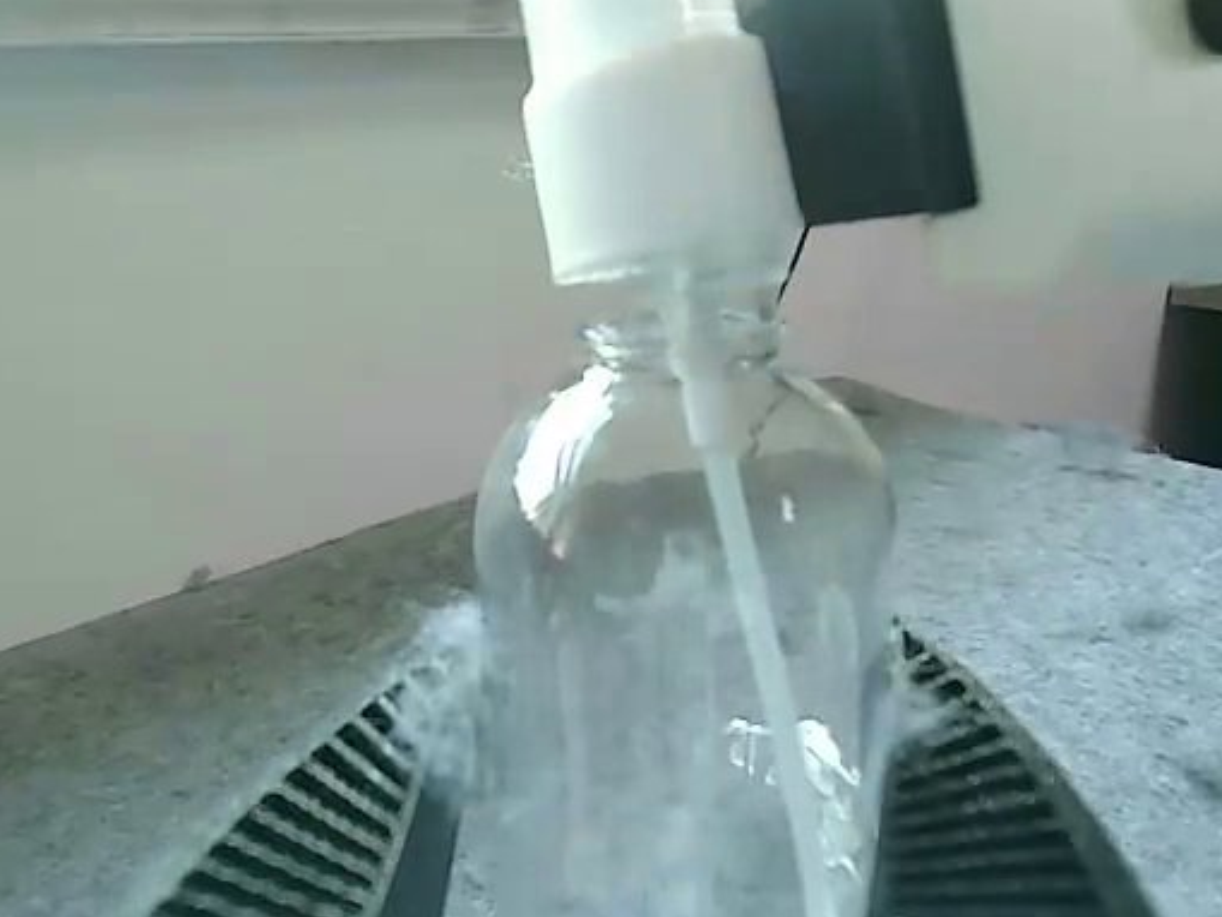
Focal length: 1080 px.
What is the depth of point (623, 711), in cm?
11.0
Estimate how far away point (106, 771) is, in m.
0.38
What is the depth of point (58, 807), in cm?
36.1
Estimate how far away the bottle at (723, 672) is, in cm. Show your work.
True size ≈ 4.2 cm
Endpoints: (493, 672), (889, 672)
Apparent size = 889 − 493 = 396 px
Distance = focal length × true size / apparent size = 1080 × 4.2 / 396 = 11.5 cm
